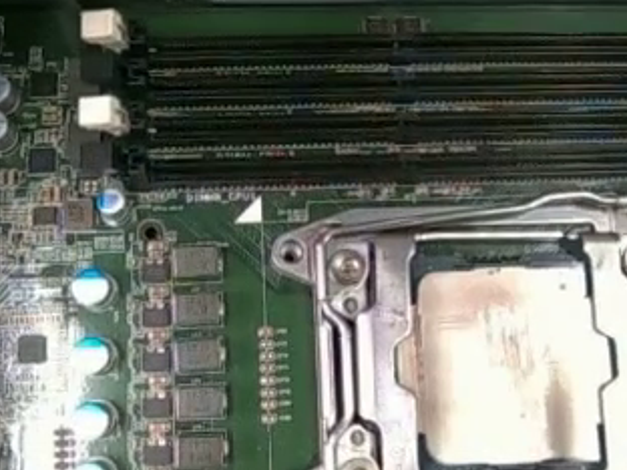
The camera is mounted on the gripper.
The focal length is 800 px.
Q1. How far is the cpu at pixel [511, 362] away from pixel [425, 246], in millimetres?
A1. 33 millimetres

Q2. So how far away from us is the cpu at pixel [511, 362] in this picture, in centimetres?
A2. 17.9 centimetres

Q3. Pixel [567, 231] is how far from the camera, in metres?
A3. 0.190 metres

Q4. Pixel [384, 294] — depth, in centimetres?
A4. 18.2 centimetres

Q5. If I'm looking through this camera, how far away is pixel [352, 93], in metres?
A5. 0.195 metres

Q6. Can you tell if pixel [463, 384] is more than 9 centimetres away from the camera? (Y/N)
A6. Y

